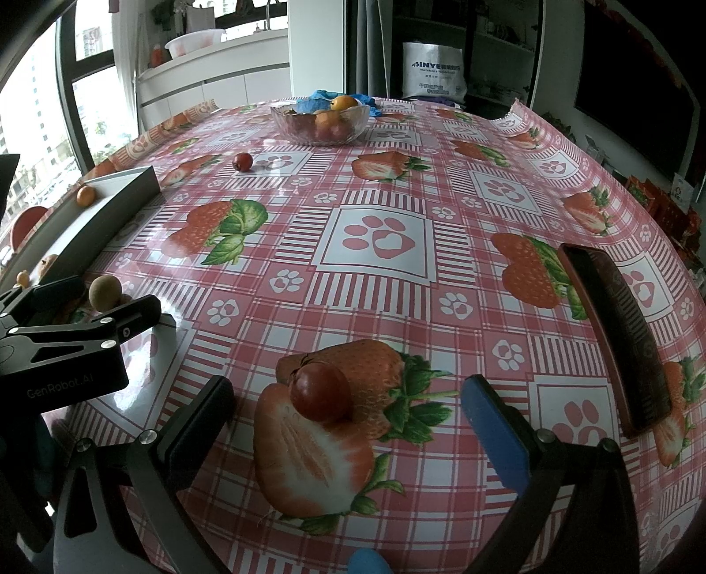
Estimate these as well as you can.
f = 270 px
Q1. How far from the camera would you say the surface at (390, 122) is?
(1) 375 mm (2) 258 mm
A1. (1)

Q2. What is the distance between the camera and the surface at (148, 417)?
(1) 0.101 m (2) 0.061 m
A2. (1)

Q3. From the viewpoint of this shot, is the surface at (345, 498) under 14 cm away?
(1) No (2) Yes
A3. (2)

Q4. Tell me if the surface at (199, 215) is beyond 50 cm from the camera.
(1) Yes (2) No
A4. (2)

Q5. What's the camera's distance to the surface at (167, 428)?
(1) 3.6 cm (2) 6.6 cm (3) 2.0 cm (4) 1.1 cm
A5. (2)

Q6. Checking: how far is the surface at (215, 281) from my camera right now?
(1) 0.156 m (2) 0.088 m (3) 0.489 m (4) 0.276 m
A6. (1)

